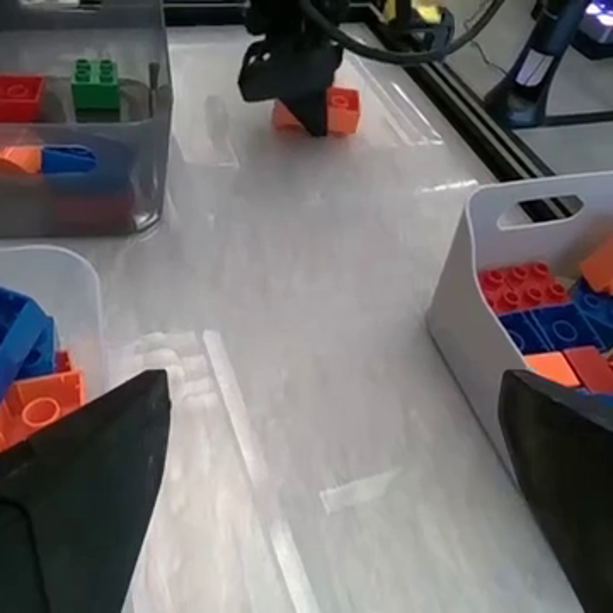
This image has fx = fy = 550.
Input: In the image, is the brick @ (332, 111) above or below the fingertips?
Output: Above
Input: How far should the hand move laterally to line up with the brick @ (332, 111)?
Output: Right 2.9 cm
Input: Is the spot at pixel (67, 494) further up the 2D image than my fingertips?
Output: No
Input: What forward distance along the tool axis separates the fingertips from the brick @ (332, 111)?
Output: 35.0 cm
